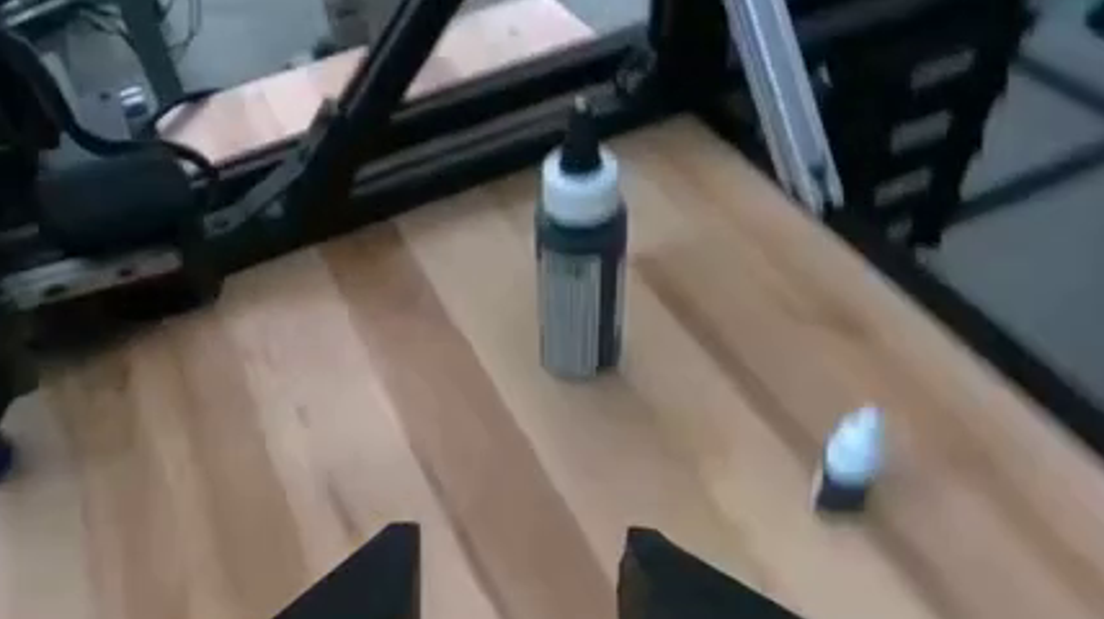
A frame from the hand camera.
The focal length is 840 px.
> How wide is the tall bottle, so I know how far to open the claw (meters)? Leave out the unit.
0.034
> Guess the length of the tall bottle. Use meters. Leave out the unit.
0.113
